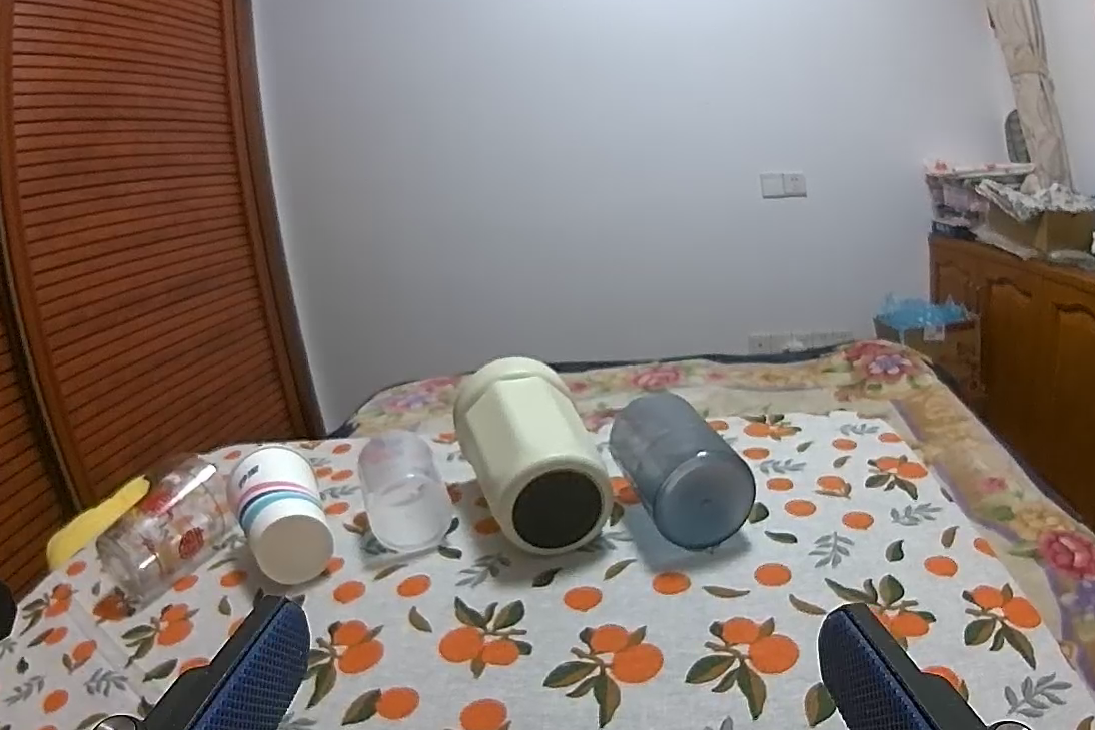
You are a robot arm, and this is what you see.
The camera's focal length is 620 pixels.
Nudge the white paper cup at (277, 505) a little leftward in the picture: are the blue tumbler and the white paper cup then closer together or further apart?

Further apart

If the frame were rotated by two half-turns, where would the blue tumbler sit relative to the white paper cup, left or right?

Right

